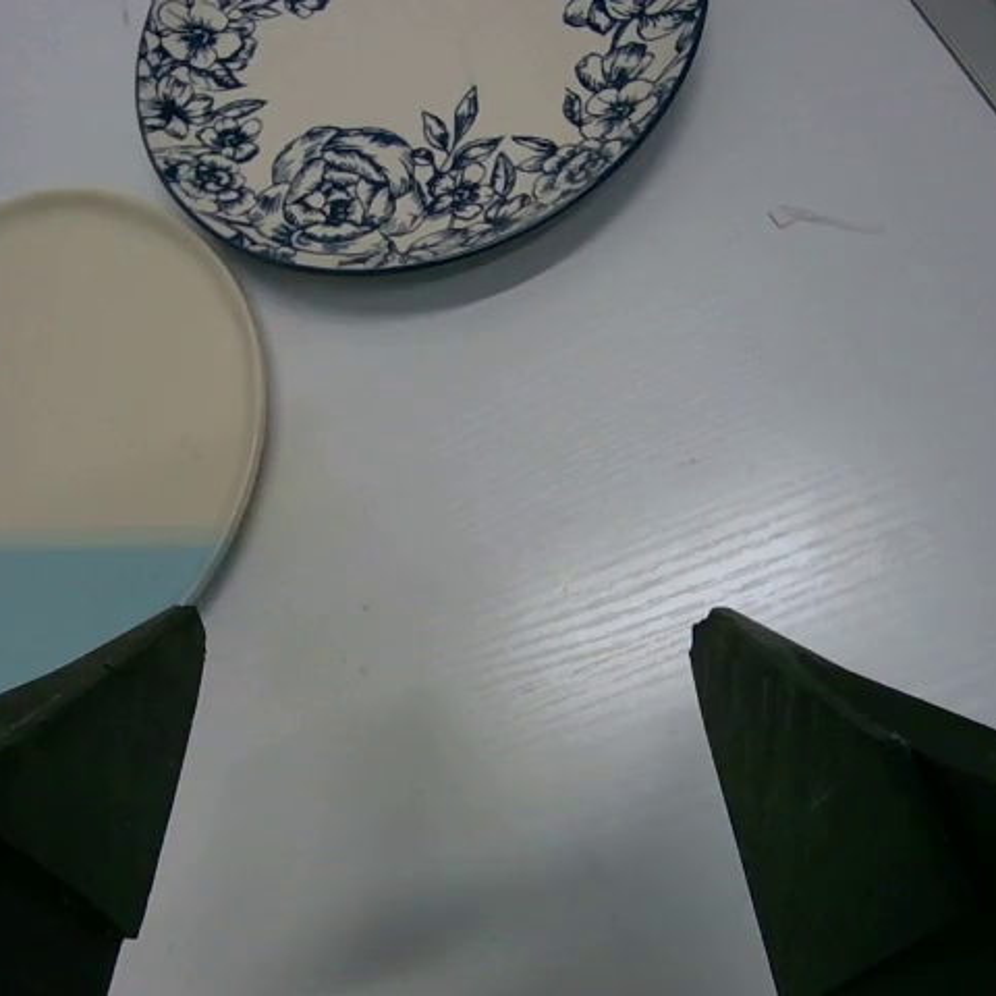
In the gripper's forward direction, the gap from the tips to the cream plate seen at (347, 135) measures twenty-three centimetres.
To line the gripper up with the cream plate seen at (347, 135), it needs to move four centimetres left.
